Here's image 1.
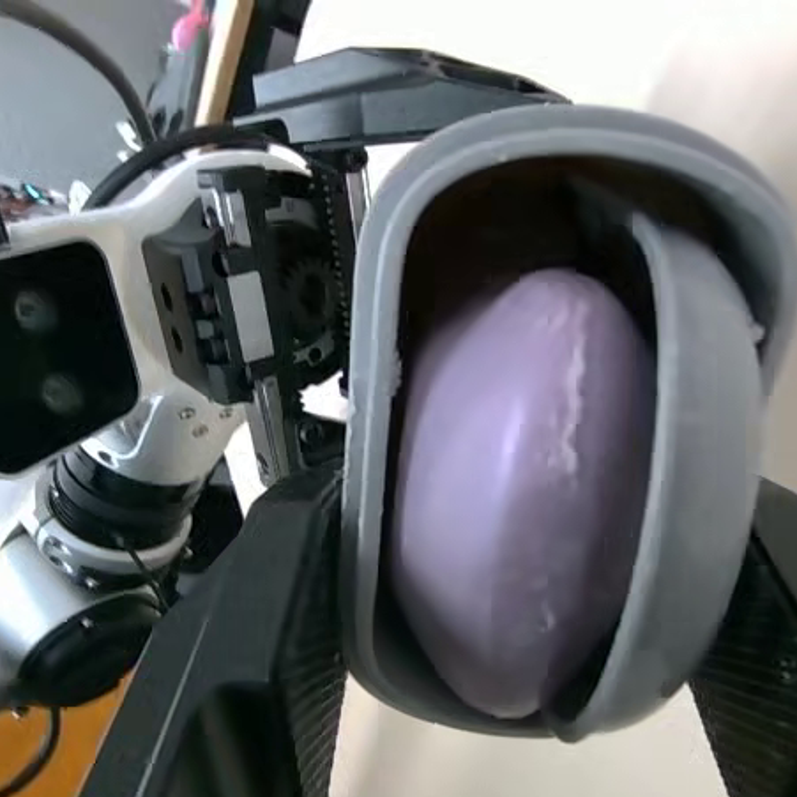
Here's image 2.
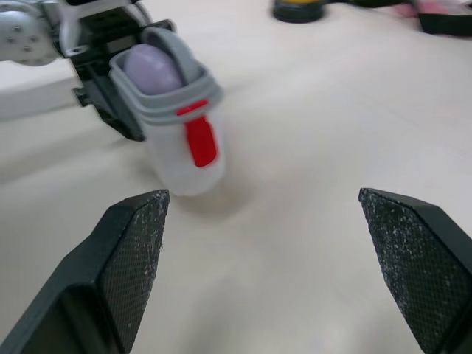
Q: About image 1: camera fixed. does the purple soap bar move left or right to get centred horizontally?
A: left
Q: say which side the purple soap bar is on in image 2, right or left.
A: left
